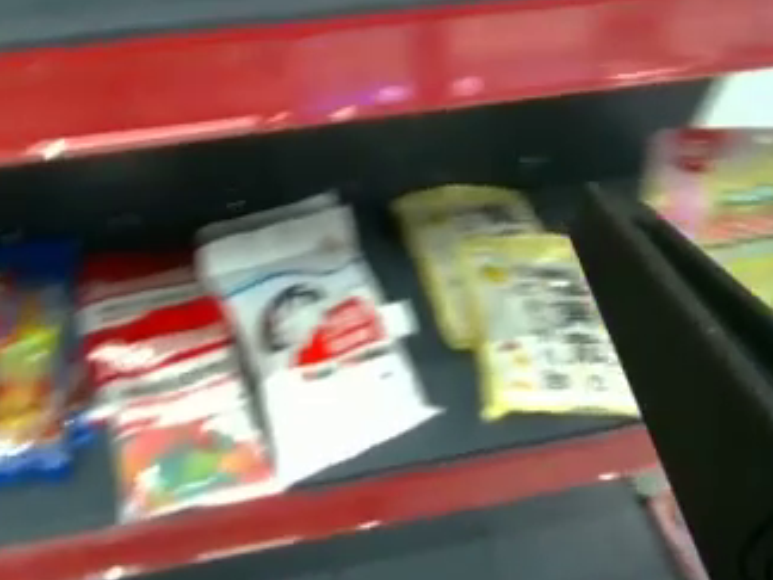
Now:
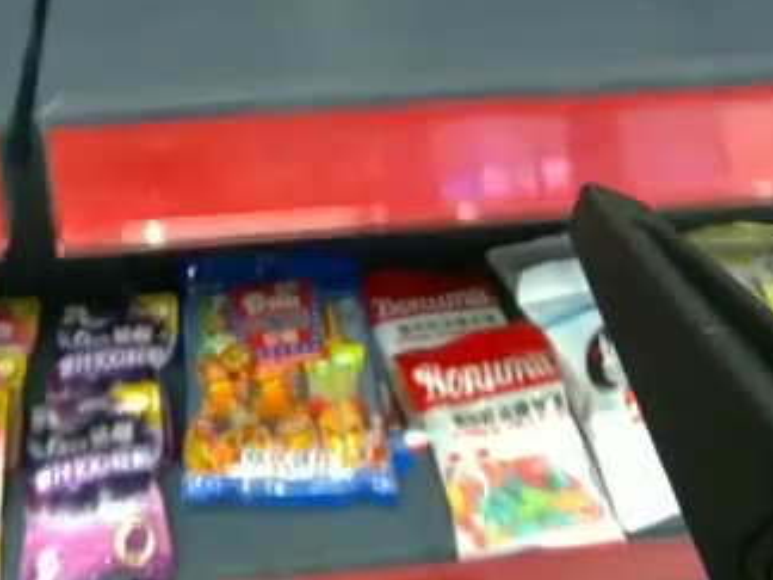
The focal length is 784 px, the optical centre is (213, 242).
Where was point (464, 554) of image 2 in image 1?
[124, 521]
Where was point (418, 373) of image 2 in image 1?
[103, 350]
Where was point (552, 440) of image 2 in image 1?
[221, 404]
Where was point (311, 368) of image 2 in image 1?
[0, 353]
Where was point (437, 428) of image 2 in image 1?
[113, 401]
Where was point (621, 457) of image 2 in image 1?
[286, 415]
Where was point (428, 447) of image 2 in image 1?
[103, 421]
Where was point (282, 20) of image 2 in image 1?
out of view
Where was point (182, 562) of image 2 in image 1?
out of view
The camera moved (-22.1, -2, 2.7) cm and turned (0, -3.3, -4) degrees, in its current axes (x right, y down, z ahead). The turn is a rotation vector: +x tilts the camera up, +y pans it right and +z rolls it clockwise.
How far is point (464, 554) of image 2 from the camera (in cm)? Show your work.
Same point in image 1: (124, 521)
Lens distortion: small
Without the rotation = (124, 521) rotated by (0, 3.3, 4) degrees = (150, 514)
Shift in x = 150 - 464 = -314 px
Pixels from centre = 150 - 213 = -63 px
Depth = (focal length × move right - pixels from centre × move ahead) / shift = (784 × (-22.1) - (-63) × 2.7) / (-314) = (-17326.4 - (-170.1)) / (-314) = -17156.3 / (-314) = 54.6 cm
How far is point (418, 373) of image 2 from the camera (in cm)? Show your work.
Same point in image 1: (103, 350)
Lens distortion: small
Without the rotation = (103, 350) rotated by (0, 3.3, 4) degrees = (141, 343)
Shift in x = 141 - 418 = -277 px
Pixels from centre = 141 - 213 = -72 px
Depth = (focal length × move right - pixels from centre × move ahead) / shift = (784 × (-22.1) - (-72) × 2.7) / (-277) = (-17326.4 - (-194.4)) / (-277) = -17132 / (-277) = 61.8 cm
